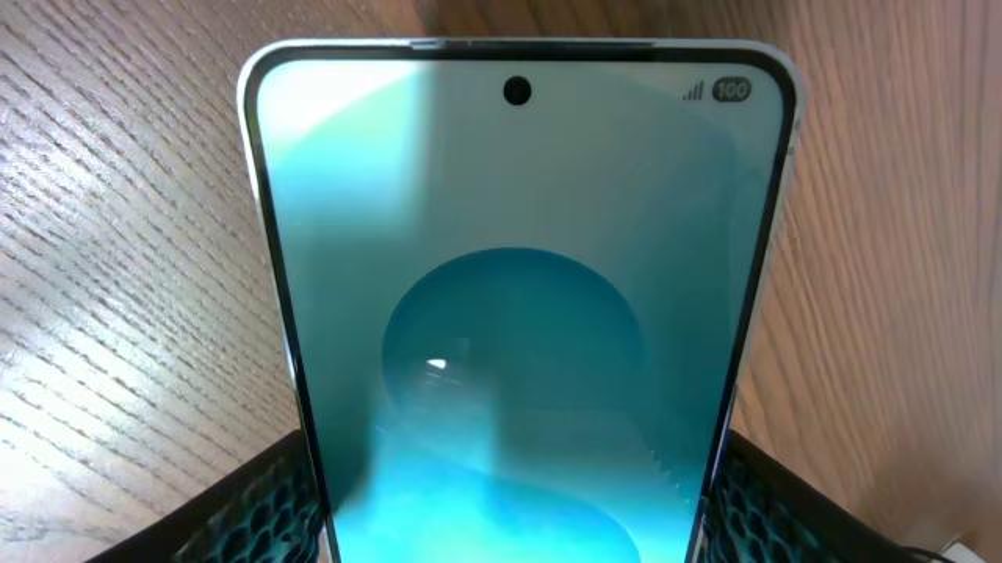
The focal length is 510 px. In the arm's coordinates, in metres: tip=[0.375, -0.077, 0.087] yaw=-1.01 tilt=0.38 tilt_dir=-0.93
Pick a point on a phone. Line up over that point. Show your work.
Phone: at (520, 188)
Spot straight below the gripper: (499, 462)
Error right in the picture ≈ 0.000 m
Error up in the picture ≈ 0.053 m
Picture right, in the arm's axes = (cos(yaw), sin(yaw)) = (cos(-1.01), sin(-1.01)) = (0.532, -0.847)
Picture up, in the arm's axes = (-sin(yaw), cos(yaw)) = (0.847, 0.532)
Move = error right * picture right + error up * picture up = 0.000 * (0.532, -0.847) + 0.053 * (0.847, 0.532) = (0.045, 0.028) m
Goal = tip + move = (0.375, -0.077) + (0.045, 0.028) = (0.420, -0.049) m
Distance to move = sqrt(0.045^2 + 0.028^2) = 0.053 m
Lined up before moving (within 0.02 m)? 0.053 >= 0.02, so no
